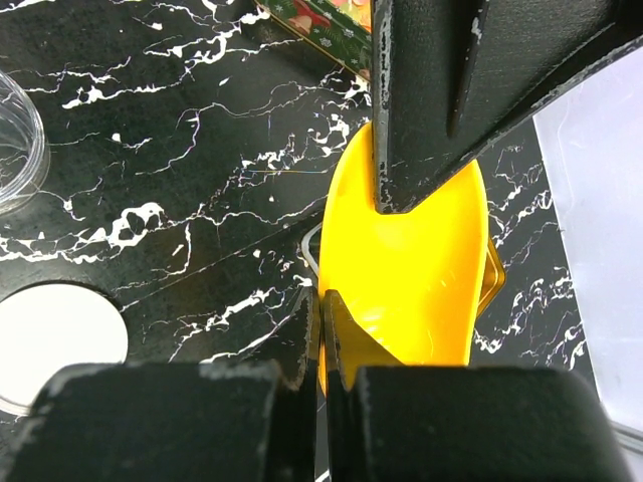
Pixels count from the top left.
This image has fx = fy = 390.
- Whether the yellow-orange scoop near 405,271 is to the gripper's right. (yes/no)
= yes
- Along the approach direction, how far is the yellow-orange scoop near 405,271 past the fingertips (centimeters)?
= 1.2
